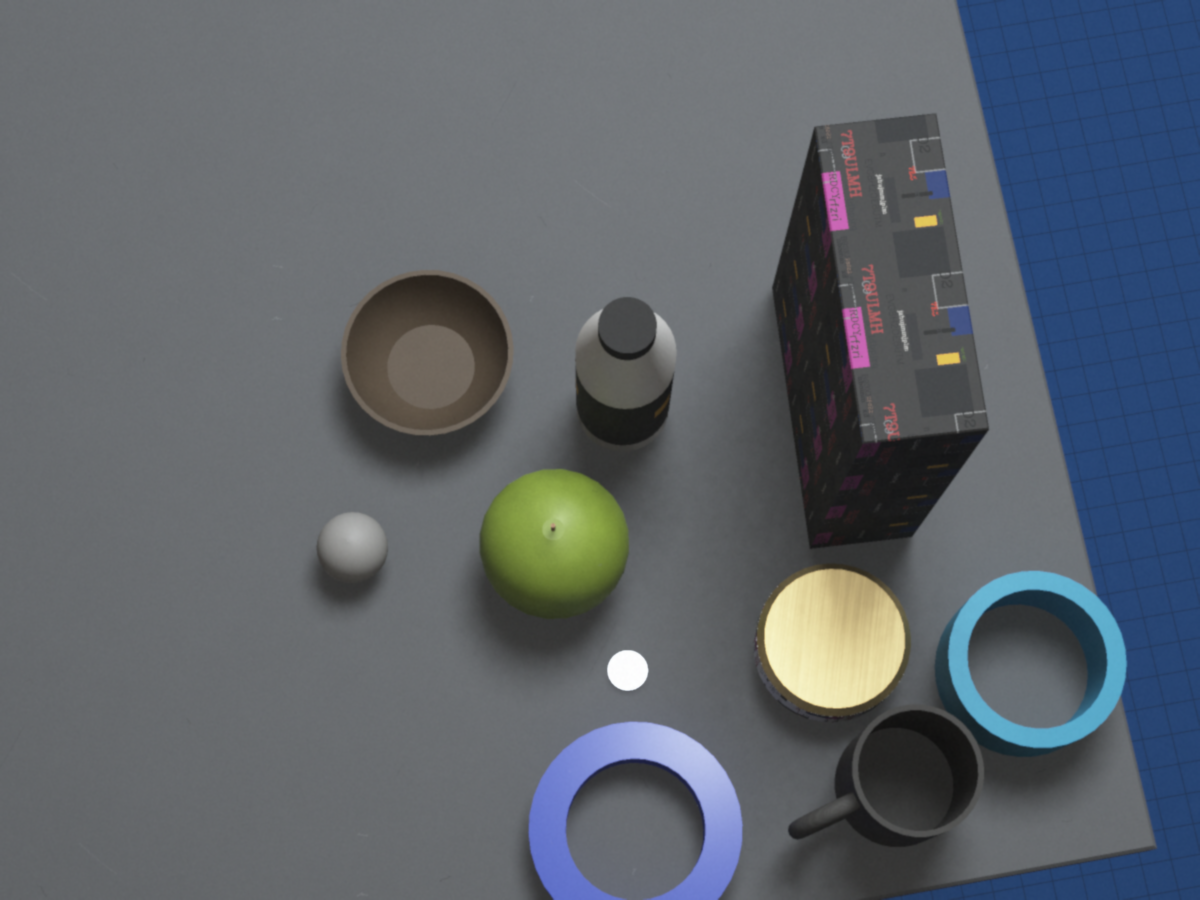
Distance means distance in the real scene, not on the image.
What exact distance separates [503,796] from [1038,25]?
141.3 centimetres

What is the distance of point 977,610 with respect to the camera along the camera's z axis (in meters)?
1.177

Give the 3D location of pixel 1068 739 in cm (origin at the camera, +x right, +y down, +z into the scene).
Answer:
(25.1, 15.5, 116.0)

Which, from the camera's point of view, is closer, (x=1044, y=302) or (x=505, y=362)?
(x=505, y=362)

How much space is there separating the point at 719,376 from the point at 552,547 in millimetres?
169

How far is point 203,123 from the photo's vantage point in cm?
129.5

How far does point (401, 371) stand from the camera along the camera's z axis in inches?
49.35

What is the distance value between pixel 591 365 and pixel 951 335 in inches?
8.23

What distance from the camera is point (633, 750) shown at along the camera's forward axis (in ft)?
3.876

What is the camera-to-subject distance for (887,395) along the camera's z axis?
1001 mm

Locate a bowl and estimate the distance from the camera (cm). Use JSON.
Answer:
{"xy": [427, 352], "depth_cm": 125.6}

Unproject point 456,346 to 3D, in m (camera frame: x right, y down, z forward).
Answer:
(-0.083, -0.060, 1.257)

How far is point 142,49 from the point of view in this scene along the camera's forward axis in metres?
1.306

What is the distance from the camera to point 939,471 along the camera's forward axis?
3.520ft

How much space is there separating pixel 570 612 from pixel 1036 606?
0.267 meters

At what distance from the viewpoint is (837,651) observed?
1184 millimetres

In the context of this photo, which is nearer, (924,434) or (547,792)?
(924,434)

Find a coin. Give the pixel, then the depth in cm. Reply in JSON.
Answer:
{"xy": [627, 670], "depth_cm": 121.4}

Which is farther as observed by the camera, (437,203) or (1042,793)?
(437,203)
